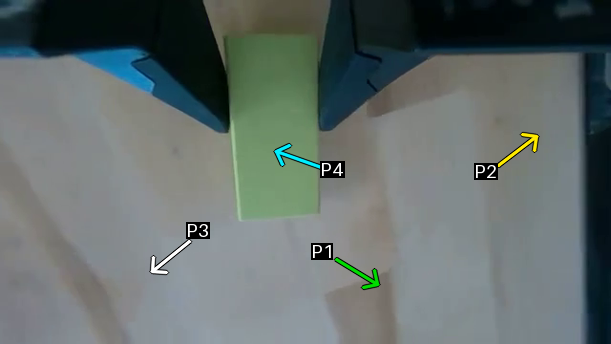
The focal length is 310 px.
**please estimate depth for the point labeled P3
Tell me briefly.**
The z-distance from the camera to the point labeled P3 is 11.0 centimetres.

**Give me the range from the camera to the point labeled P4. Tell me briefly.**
Relative to the camera, the point labeled P4 sits at a depth of 9.6 centimetres.

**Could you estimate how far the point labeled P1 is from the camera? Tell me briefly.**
The point labeled P1 has a depth from the camera of 12.4 centimetres.

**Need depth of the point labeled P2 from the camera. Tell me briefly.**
Measured from the camera, the point labeled P2 is 11.7 centimetres away.

